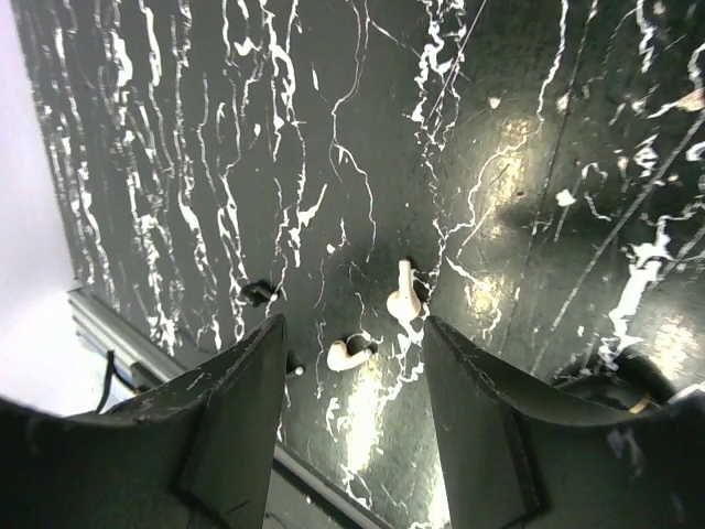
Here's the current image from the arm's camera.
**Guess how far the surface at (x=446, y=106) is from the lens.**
Close to 19.1 centimeters.

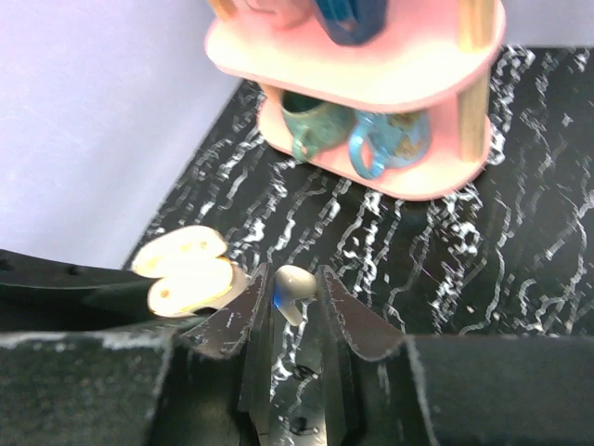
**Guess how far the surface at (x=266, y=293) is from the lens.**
Close to 11.3 centimeters.

